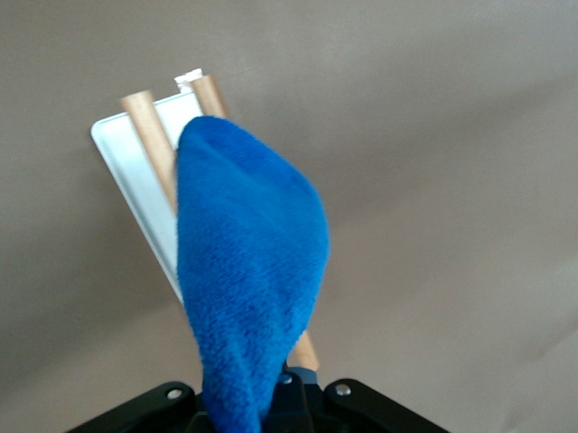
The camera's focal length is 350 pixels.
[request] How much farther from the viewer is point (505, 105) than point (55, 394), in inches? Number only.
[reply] 6.5
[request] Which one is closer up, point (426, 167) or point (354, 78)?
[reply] point (354, 78)
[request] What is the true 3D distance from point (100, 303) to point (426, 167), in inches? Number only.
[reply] 15.0
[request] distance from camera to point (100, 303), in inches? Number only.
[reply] 12.0
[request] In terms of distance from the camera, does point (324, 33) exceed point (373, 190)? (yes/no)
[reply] No
